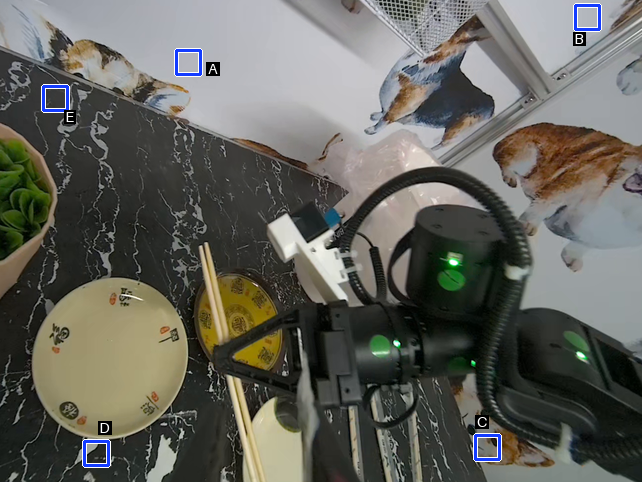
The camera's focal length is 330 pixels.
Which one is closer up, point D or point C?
Point D.
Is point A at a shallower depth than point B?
Yes.
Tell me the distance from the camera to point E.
0.395m.
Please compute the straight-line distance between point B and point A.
0.724m.
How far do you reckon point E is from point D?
0.415m.
